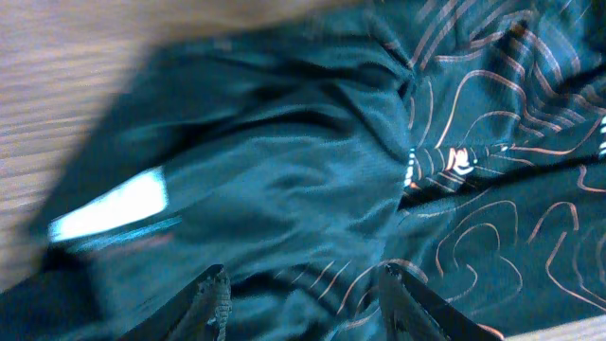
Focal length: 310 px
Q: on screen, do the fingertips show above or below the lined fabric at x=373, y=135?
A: below
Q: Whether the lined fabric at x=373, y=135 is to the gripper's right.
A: yes
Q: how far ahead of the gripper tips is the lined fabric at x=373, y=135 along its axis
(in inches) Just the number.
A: 3.4
